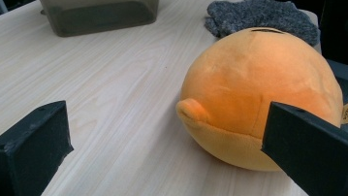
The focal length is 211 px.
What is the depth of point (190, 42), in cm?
35.8
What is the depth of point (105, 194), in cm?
18.2
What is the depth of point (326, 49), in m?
1.118
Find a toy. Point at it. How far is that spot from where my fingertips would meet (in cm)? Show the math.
Where the fingertips would meet: pixel (165, 109), depth ≈ 11.4 cm
Toy: pixel (256, 95), depth ≈ 14.1 cm
Ahead = object depth − fingertip depth = 14.1 − 11.4 = 2.7 cm
Right of the fingertips ≈ 6.4 cm
Down from the fingertips ≈ -0.7 cm
Straight-line distance = √(ahead² + right² + down²) = √(2.7² + 6.4² + (-0.7)²) = 7.0 cm
